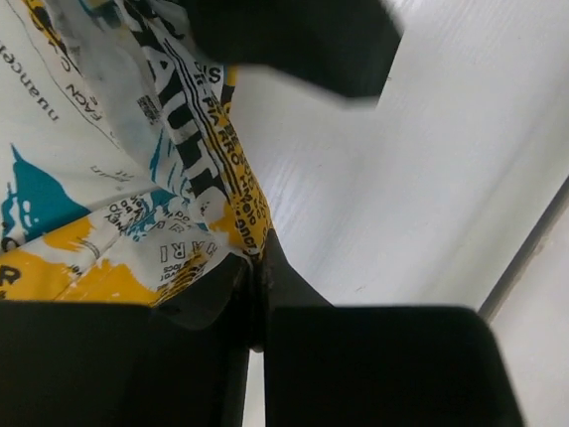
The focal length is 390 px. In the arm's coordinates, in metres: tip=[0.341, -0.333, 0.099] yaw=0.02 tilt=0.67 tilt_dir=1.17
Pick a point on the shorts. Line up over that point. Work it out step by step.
Shorts: at (106, 149)
Where the gripper would land: (221, 182)
Gap right in the image ~ -0.055 m
Gap up in the image ~ 0.029 m
Image right, in the arm's axes = (cos(yaw), sin(yaw)) = (cos(0.02), sin(0.02)) = (1.000, 0.020)
Image up, in the arm's axes = (-sin(yaw), cos(yaw)) = (-0.020, 1.000)
Move = gap right * image right + gap up * image up = -0.055 * (1.000, 0.020) + 0.029 * (-0.020, 1.000) = (-0.056, 0.028) m
Goal = tip + move = (0.341, -0.333) + (-0.056, 0.028) = (0.285, -0.305) m
Length of the move = sqrt((-0.056)**2 + 0.028**2) = 0.063 m
Lined up already (within 0.02 m)? 0.063 >= 0.02, so no
